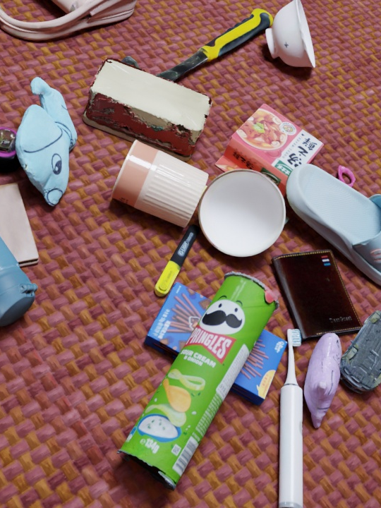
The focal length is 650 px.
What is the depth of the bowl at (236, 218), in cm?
86.0
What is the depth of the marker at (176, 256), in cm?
83.4
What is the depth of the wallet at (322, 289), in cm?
86.2
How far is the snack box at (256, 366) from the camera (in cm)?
77.7
